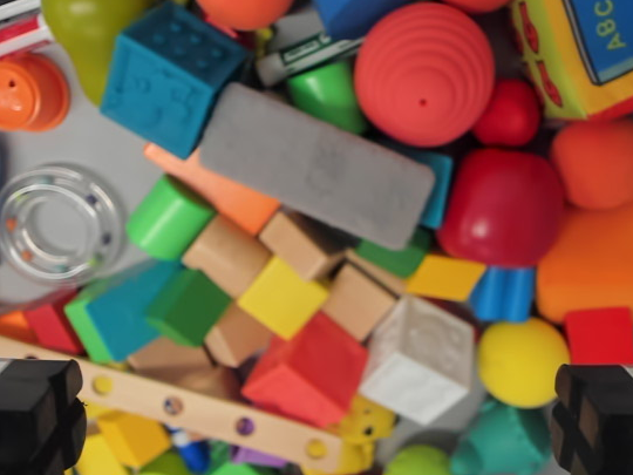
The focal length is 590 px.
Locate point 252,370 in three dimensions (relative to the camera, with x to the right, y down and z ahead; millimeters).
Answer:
(-45, 94, 425)

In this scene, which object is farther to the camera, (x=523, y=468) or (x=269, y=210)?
(x=523, y=468)

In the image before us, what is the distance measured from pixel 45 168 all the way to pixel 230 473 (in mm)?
253

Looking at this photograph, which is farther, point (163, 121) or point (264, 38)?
point (264, 38)

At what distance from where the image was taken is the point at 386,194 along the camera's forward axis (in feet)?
1.08

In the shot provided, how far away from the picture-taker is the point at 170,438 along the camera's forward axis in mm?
458

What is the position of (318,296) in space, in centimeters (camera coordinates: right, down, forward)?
(0.1, 3.9, 39.2)

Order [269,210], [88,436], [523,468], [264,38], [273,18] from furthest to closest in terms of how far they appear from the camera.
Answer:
[88,436]
[523,468]
[269,210]
[264,38]
[273,18]

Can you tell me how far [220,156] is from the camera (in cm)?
33.5

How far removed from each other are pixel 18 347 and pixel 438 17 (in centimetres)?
34.4

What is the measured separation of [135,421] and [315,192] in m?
0.23

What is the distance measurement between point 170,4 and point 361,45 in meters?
0.11

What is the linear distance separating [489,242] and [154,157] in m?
0.22

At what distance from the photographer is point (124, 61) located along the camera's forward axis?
1.035ft

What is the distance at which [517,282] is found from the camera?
0.39 metres

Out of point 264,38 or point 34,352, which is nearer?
point 264,38

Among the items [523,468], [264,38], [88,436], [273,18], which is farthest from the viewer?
[88,436]

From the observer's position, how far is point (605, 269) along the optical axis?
383 millimetres

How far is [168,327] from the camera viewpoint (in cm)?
38.3

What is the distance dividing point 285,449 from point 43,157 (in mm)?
256

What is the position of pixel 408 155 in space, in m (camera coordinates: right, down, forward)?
(0.056, -0.050, 0.356)

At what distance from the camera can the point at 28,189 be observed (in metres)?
0.41

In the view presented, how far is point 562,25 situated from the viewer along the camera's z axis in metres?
0.31
